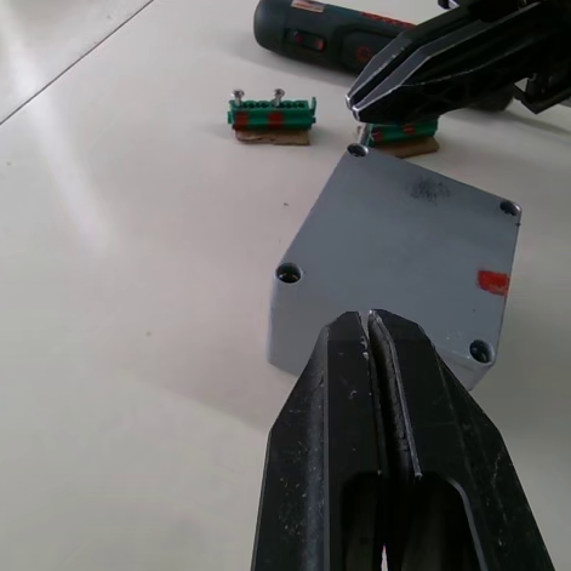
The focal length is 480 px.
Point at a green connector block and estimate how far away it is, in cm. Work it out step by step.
Location: (252, 115)
Opposite edges: (228, 117), (314, 113)
Apparent size = √((314 − 228)² + (117 − 113)²) = 86 px
Actual size ≈ 4.7 cm
Distance from the camera = focal length × actual size / apparent size = 480 × 4.7 / 86 = 26.2 cm
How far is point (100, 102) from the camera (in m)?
0.27
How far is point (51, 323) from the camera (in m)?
0.19
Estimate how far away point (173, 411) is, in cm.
17.3
